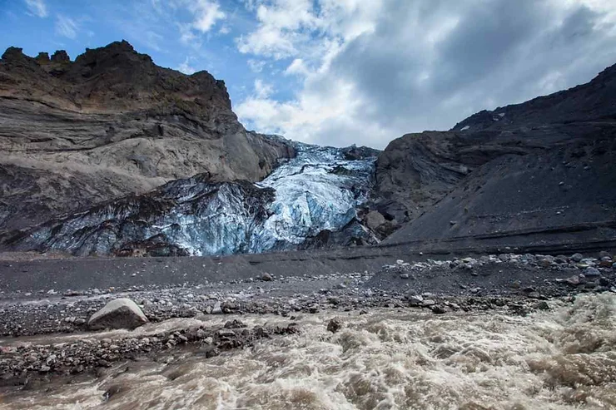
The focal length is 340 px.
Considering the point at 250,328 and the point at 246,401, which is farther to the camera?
the point at 250,328

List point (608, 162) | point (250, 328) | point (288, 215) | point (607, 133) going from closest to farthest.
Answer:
point (250, 328) < point (608, 162) < point (607, 133) < point (288, 215)

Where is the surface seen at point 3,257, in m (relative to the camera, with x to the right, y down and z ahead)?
(-16.53, 2.85, 18.52)

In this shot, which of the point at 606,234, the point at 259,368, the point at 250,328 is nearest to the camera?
the point at 259,368

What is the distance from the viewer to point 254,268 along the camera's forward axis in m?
15.6

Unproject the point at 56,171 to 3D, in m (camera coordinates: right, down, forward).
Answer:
(-21.08, -2.79, 28.53)

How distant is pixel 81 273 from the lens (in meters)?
13.9

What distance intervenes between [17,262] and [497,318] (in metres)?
17.4

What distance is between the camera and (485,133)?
135 ft

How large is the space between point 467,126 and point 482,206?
142 ft

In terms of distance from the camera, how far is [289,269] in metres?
15.5

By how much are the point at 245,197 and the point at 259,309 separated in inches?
933

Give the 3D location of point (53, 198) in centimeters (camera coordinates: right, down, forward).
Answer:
(-1973, -52, 2644)

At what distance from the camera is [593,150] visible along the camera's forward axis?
1973 centimetres

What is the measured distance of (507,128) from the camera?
4222 cm

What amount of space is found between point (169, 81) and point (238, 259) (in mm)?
41371

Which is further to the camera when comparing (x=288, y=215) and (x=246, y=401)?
(x=288, y=215)

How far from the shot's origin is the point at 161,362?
6.11m

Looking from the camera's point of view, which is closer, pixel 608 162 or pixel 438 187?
pixel 608 162

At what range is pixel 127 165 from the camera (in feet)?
111

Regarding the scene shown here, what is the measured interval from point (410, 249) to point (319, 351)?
11.9 m

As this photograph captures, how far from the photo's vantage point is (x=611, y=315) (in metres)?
6.13

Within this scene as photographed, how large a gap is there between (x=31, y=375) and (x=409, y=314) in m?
7.24
